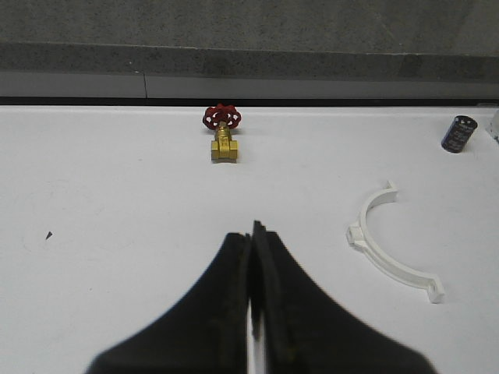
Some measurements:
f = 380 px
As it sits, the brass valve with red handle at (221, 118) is 0.04 m tall.
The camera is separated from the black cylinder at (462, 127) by 0.52 m.
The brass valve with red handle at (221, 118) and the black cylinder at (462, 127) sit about 0.33 m from each other.
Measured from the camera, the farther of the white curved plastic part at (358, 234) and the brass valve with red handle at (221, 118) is the brass valve with red handle.
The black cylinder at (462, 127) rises 0.04 m from the work surface.
